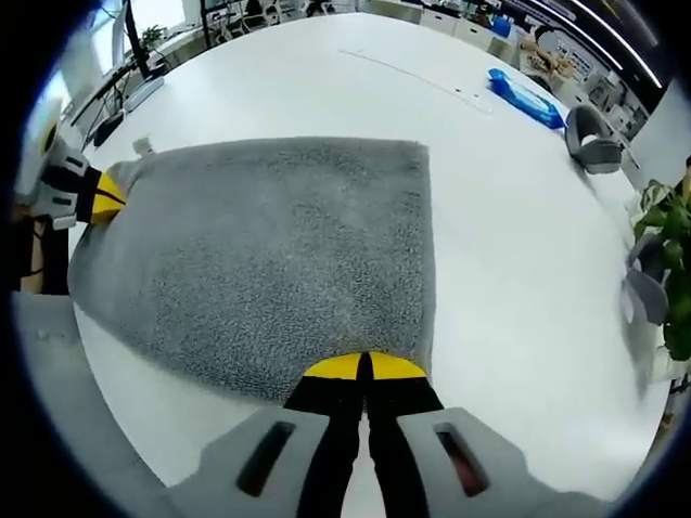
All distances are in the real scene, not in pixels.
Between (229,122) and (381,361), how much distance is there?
0.267 meters

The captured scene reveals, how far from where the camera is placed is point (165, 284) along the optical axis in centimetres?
12.7

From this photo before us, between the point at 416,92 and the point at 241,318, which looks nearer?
the point at 241,318

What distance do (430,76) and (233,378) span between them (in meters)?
0.443

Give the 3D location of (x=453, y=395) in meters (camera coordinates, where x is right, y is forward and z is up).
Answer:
(0.068, 0.116, -0.088)

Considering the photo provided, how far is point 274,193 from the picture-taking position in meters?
0.154

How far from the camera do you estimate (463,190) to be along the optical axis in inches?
6.82

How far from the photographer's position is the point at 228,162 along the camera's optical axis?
0.551ft

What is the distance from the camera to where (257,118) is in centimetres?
20.1

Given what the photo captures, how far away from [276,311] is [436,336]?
0.322 feet

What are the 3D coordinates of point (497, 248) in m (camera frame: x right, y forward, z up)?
(0.120, 0.154, 0.007)

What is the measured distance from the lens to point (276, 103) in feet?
0.697

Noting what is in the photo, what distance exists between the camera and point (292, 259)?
0.444ft

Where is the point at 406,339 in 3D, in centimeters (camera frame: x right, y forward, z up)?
(3.4, 12.1, -4.6)

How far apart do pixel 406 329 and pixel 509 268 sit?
10.3 centimetres

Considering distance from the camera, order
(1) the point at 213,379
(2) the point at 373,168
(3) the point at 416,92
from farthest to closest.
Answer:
(3) the point at 416,92 > (2) the point at 373,168 > (1) the point at 213,379

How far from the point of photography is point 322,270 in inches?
5.25

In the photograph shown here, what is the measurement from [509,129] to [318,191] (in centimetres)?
29.2

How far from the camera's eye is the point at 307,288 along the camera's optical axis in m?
0.130

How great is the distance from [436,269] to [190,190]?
0.204 m

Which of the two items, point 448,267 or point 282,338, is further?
point 448,267

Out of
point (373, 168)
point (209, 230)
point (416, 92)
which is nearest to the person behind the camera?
point (209, 230)

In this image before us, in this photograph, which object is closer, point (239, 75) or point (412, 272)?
point (412, 272)
